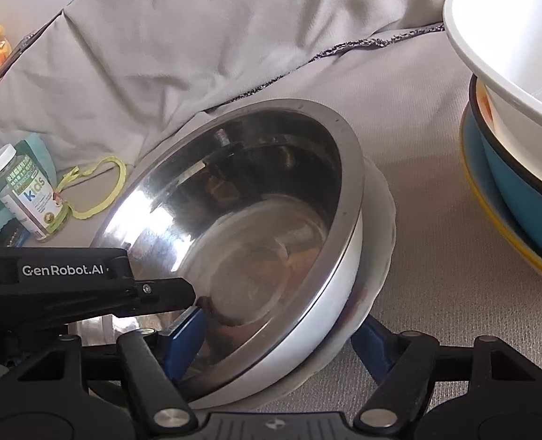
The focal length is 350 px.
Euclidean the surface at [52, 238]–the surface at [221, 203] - 43.0 centimetres.
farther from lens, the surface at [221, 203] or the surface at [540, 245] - The surface at [221, 203].
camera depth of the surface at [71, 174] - 61.4 centimetres.
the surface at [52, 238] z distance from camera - 48.1 centimetres.
